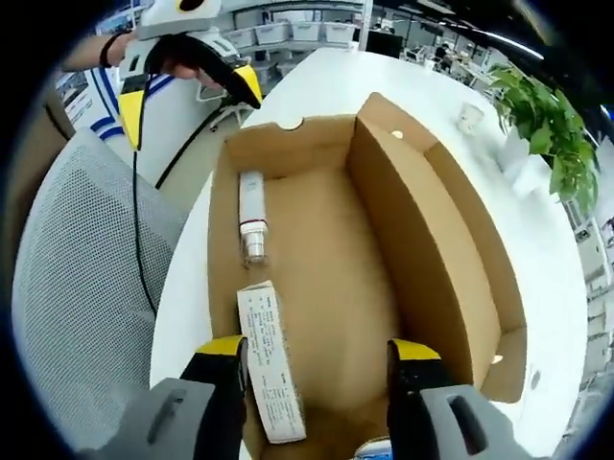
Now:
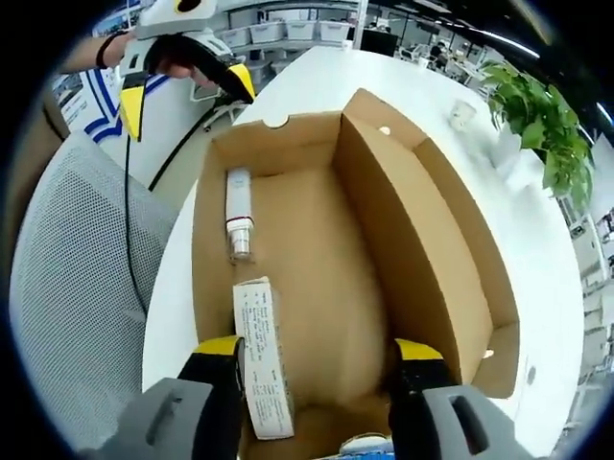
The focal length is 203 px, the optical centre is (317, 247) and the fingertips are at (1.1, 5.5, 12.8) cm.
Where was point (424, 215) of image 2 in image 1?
[436, 217]
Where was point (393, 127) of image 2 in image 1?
[405, 131]
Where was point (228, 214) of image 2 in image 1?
[242, 216]
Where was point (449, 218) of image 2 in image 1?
[459, 220]
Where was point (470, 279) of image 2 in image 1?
[479, 282]
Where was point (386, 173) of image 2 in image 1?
[401, 177]
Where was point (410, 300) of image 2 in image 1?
[423, 304]
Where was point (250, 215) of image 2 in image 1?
[264, 217]
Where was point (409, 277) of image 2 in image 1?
[423, 281]
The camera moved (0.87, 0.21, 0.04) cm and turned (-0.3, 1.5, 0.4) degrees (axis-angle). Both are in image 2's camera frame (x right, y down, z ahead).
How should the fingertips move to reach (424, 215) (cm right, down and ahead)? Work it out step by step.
Same point in image 1: (436, 217)
Lens distortion: too large to triangulate
Depth ≈ 15.6 cm
Right of the camera ≈ 9.2 cm
Down from the camera ≈ -2.7 cm
Offset = (right, down, depth) - fingertips = (9.2, -2.7, 15.6) - (1.1, 5.5, 12.8) = (8.1, -8.2, 2.8) cm
If I closed now, would that point be between the fingertips? no
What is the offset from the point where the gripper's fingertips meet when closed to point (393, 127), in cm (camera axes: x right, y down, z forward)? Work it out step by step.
Same point in image 1: (405, 131)
Lens distortion: too large to triangulate
Depth ≈ 23.1 cm
Right of the camera ≈ 10.6 cm
Down from the camera ≈ -16.5 cm
Offset = (right, down, depth) - fingertips = (10.6, -16.5, 23.1) - (1.1, 5.5, 12.8) = (9.5, -22.0, 10.3) cm
If I closed now, would that point be between the fingertips? no
